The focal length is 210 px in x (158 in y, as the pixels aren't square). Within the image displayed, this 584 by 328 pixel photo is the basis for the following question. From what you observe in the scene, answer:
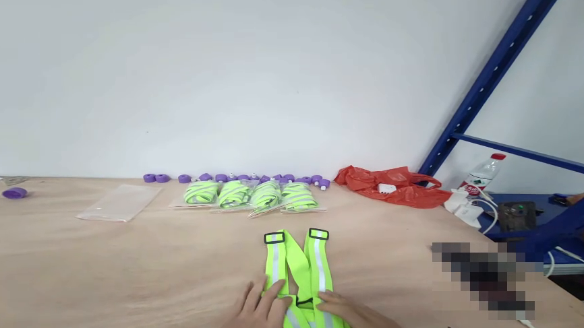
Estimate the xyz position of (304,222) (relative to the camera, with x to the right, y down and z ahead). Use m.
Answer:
(0.030, 0.196, 0.502)

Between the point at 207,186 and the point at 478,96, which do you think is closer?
the point at 207,186

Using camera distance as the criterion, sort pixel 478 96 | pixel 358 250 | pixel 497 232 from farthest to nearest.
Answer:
pixel 478 96
pixel 497 232
pixel 358 250

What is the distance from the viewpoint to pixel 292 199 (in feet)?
1.864

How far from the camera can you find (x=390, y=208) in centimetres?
61.2

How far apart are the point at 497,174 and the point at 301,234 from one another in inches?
29.87

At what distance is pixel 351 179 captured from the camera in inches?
27.56

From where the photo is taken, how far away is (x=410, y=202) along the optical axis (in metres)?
0.653

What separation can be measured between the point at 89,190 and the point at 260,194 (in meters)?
0.511

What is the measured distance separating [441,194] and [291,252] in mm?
571

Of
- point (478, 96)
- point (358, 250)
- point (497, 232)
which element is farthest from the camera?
point (478, 96)

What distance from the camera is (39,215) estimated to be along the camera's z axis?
0.435 metres

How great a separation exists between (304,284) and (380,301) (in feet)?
0.428

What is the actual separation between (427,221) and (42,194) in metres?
1.085

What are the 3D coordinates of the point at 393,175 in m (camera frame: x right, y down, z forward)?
(0.356, 0.061, 0.773)

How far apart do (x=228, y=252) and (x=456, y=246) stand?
1.534 feet

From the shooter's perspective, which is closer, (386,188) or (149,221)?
(149,221)

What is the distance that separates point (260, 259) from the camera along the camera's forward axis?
370mm

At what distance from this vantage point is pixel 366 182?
2.307 feet

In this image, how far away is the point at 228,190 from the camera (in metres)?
0.584

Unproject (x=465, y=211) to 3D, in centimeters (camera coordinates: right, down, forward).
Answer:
(49.0, 18.4, 61.5)

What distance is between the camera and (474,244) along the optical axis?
497mm
